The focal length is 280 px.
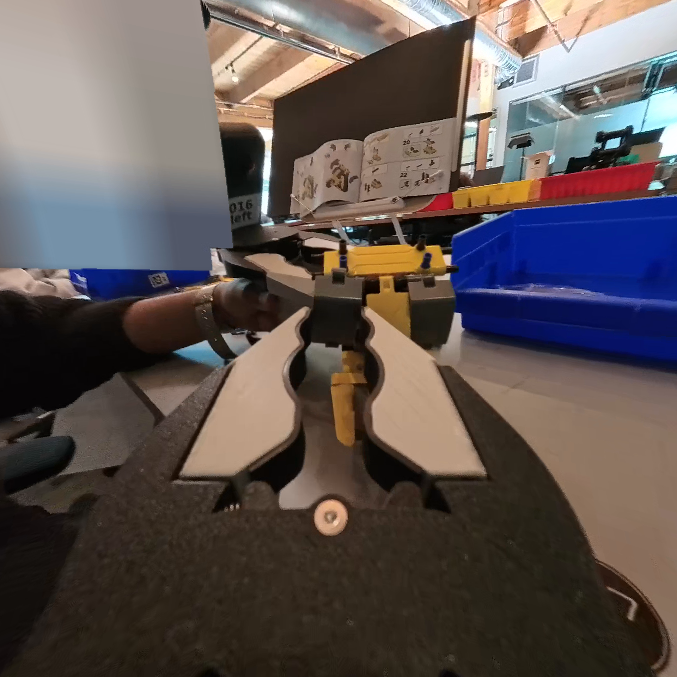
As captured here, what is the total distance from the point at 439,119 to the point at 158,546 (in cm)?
66.5

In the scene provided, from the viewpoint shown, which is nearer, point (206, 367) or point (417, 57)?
point (206, 367)

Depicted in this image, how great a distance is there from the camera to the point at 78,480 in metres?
1.15

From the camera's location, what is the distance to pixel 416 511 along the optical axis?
54mm

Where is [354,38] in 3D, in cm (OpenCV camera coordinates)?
(18.4, -344.9, 326.3)

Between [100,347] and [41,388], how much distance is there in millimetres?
71

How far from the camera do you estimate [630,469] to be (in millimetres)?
150

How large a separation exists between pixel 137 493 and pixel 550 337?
1.045 ft

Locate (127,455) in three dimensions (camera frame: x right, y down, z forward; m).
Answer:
(-0.785, 0.433, 1.056)

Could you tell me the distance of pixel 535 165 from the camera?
1726 millimetres

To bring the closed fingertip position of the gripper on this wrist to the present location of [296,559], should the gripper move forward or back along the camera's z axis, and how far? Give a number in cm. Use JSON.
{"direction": "back", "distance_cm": 10.6}

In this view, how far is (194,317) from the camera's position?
0.30 metres

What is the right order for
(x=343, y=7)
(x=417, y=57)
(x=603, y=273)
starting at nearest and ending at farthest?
(x=603, y=273) < (x=417, y=57) < (x=343, y=7)

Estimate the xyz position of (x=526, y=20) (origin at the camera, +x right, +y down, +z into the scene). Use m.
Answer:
(3.036, -5.125, 4.584)

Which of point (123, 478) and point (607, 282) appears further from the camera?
point (607, 282)

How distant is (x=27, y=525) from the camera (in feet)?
0.64

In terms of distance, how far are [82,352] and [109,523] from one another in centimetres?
33.0

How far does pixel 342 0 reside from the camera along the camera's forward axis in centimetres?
299.3

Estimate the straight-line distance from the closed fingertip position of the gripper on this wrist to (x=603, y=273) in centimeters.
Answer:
48.7

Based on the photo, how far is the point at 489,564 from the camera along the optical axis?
46 millimetres

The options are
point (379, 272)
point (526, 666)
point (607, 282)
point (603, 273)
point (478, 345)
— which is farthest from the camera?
point (603, 273)

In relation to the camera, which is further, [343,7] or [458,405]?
[343,7]

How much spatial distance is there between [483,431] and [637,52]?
777.3 cm

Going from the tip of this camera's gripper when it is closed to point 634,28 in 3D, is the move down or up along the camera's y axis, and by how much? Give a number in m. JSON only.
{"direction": "up", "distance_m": 4.747}

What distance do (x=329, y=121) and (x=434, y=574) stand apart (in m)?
0.77

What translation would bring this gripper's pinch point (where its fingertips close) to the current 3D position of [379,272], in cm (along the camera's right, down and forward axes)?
(2.4, -2.5, 1.8)

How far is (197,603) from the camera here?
42 mm
